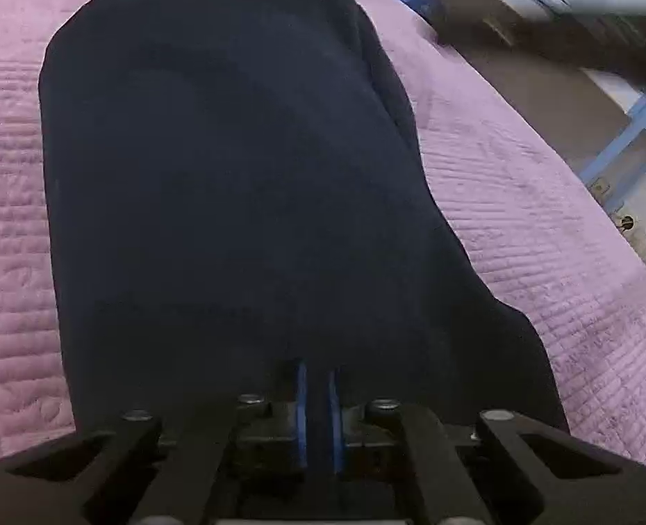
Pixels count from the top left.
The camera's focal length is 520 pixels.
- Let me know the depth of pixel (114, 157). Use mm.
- 174 millimetres
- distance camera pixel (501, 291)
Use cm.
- 38.7 centimetres
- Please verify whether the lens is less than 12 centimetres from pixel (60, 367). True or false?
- false
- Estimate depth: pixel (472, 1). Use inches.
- 76.0 inches
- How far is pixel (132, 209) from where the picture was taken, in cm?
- 16.7 centimetres
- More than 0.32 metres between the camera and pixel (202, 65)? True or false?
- false
